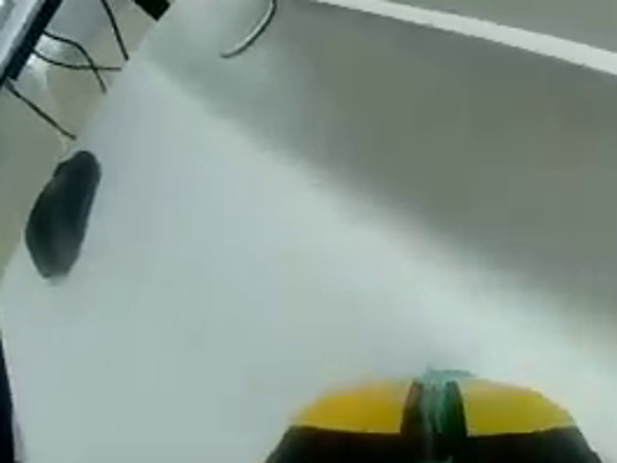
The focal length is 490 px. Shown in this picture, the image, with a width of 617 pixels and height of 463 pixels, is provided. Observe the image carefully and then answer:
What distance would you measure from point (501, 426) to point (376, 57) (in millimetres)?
183

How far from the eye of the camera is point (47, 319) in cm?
35.0

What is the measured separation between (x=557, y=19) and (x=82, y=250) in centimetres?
34.0

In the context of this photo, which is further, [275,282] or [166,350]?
[166,350]

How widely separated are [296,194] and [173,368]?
4.18 inches

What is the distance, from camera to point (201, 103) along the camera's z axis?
12.29 inches

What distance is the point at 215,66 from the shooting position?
323 millimetres

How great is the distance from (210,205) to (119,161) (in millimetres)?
143

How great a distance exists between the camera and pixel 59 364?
0.314m

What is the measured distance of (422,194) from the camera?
0.178 metres

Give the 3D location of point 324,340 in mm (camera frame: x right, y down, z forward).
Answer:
(5, 41, 182)

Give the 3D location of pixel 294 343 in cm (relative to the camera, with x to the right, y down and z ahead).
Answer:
(-0.7, 4.4, 19.1)

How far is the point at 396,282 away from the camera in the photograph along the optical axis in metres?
0.172

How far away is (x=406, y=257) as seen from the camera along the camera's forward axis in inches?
6.82

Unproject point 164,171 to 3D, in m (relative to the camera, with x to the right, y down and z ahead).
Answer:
(-0.094, -0.035, 0.308)

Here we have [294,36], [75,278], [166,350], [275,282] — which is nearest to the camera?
[275,282]

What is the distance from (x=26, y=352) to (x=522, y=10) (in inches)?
16.79

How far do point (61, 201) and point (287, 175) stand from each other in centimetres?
22.1

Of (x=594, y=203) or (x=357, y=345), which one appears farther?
(x=357, y=345)

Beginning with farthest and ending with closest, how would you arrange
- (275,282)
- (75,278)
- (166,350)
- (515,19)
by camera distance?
(75,278) → (166,350) → (275,282) → (515,19)

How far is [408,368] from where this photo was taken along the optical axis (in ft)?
0.516

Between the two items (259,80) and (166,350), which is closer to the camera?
(166,350)

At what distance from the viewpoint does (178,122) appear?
1.055 ft
